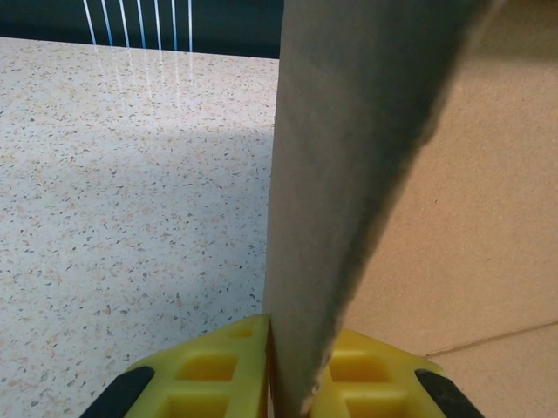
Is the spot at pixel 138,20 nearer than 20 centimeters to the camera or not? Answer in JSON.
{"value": false}

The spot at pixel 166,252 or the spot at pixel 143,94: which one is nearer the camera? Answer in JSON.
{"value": "spot at pixel 166,252"}

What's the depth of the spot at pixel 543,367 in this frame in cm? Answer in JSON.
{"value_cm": 19.9}

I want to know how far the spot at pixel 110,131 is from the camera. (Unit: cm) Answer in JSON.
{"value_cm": 29.4}

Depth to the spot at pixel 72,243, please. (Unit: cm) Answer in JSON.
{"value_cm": 22.2}

